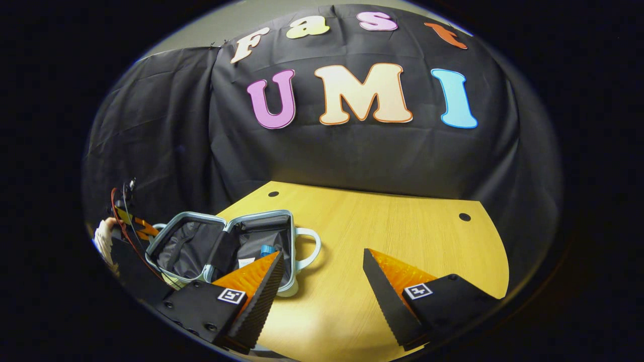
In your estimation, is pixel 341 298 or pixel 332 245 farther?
pixel 332 245

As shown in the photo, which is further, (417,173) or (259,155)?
(259,155)

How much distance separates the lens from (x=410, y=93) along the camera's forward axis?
18.64 inches

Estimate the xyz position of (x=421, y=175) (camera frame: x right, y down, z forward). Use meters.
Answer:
(0.414, -0.047, 0.584)

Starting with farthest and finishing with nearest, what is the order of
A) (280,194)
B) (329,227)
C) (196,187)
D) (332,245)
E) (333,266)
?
1. (196,187)
2. (280,194)
3. (329,227)
4. (332,245)
5. (333,266)

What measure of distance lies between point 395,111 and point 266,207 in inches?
27.28

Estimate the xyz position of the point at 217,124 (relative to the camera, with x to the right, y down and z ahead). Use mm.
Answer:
(-740, -496, 915)

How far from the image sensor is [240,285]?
0.08 metres

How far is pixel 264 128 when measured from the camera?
77.8 centimetres

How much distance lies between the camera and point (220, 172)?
1126mm

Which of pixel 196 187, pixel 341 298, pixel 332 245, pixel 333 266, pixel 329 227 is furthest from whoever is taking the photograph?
pixel 196 187

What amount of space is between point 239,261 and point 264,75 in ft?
3.14

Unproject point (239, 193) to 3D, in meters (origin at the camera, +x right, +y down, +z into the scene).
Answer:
(-0.625, 0.071, 1.131)

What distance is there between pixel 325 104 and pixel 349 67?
9.43 inches

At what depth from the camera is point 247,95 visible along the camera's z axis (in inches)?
28.65

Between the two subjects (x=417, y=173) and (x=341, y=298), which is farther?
(x=417, y=173)

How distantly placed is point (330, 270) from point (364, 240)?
0.481ft

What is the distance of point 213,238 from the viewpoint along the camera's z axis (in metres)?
0.41

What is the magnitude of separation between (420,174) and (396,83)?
437 millimetres

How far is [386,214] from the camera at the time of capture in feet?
1.81

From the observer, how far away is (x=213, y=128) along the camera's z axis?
948mm

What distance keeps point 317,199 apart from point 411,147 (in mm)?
468

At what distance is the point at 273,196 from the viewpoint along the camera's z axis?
0.77 meters
